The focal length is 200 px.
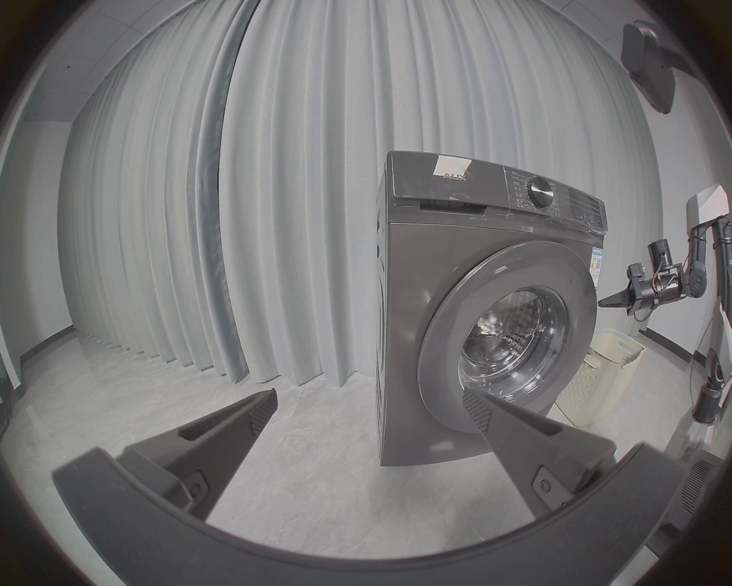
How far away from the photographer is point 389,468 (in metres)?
0.511

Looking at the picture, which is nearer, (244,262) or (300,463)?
(300,463)

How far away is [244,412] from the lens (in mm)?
69

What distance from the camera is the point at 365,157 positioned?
0.674 meters

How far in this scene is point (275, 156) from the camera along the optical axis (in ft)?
2.023

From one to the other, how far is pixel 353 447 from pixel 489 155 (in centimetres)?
130.1

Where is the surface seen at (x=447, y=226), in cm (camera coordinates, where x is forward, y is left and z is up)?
(30.6, -13.8, 11.0)

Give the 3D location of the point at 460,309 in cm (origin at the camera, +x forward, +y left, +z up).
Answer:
(31.8, -16.4, -3.0)

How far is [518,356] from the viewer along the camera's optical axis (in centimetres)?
47.9

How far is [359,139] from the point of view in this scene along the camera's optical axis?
0.658 meters

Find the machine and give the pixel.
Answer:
(488, 320)

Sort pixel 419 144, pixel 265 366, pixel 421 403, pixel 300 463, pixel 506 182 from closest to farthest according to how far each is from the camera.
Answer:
1. pixel 506 182
2. pixel 421 403
3. pixel 300 463
4. pixel 419 144
5. pixel 265 366

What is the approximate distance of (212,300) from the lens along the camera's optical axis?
0.741 metres

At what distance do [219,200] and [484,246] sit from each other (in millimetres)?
897

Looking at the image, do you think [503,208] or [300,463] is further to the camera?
[300,463]

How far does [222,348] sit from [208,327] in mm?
127

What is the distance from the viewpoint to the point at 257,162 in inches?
25.94

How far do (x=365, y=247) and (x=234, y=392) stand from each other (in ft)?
3.106
